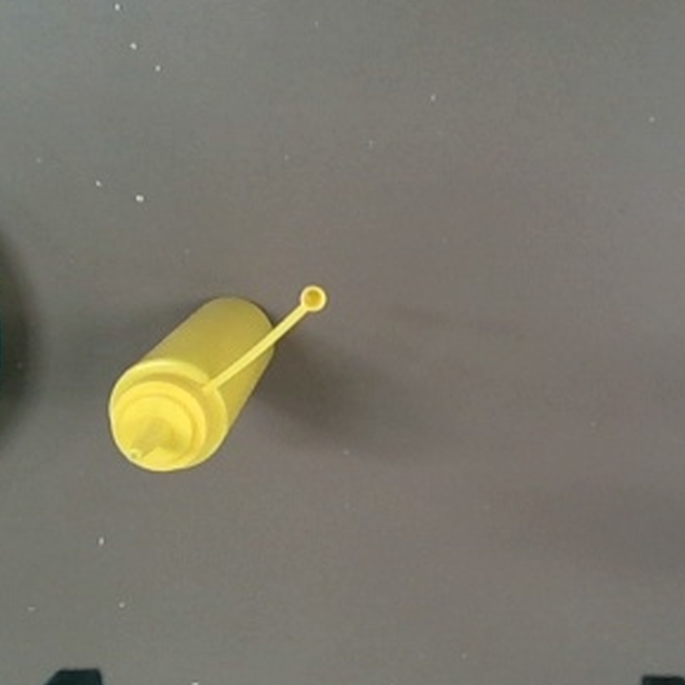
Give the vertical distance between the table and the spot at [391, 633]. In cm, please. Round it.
0 cm
